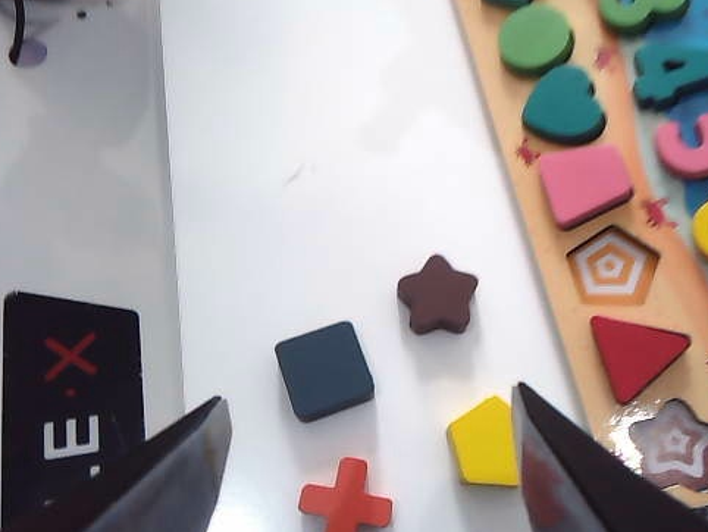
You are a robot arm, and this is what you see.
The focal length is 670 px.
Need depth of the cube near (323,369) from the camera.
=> 26.1 cm
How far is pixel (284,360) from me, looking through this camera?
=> 26.3 cm
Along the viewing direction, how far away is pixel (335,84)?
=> 32.4 cm
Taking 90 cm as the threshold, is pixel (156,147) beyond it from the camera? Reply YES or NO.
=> NO
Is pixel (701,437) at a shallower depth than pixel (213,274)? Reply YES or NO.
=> YES
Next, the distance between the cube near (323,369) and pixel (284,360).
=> 1.6 cm
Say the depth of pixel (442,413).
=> 26.4 cm
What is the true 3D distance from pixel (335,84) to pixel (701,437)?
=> 22.1 cm
